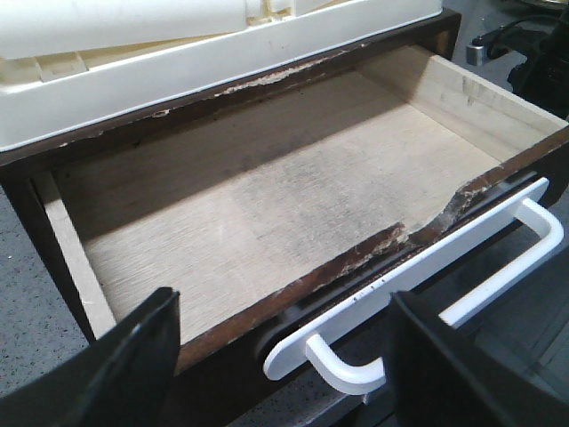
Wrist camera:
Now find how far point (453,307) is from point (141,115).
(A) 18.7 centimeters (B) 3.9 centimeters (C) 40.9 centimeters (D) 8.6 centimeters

(A) 18.7 centimeters

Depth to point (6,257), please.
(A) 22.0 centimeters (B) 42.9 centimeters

(B) 42.9 centimeters

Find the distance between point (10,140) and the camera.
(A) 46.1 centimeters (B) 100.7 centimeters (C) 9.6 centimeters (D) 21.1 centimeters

(D) 21.1 centimeters

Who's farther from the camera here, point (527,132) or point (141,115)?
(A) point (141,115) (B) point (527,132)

(B) point (527,132)

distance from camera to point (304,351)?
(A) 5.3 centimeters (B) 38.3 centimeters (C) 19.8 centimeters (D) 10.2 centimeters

(C) 19.8 centimeters

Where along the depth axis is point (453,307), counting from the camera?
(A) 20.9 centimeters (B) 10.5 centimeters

(A) 20.9 centimeters

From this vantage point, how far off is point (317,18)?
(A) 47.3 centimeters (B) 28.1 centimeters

(B) 28.1 centimeters

